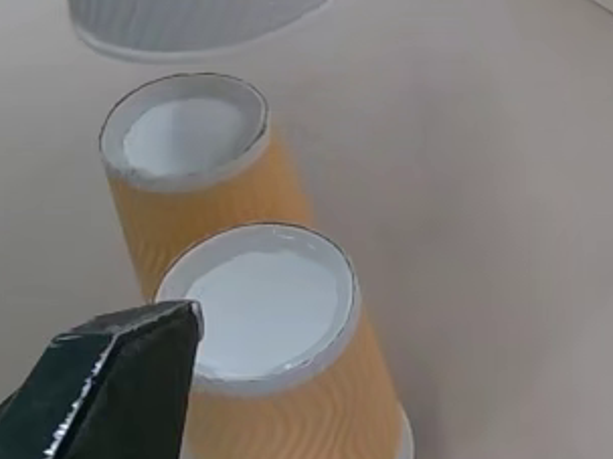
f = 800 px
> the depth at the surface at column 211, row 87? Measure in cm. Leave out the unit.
26.3
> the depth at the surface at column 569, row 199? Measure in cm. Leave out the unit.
32.2
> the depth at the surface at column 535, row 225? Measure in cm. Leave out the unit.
31.4
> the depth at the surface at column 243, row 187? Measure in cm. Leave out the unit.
24.6
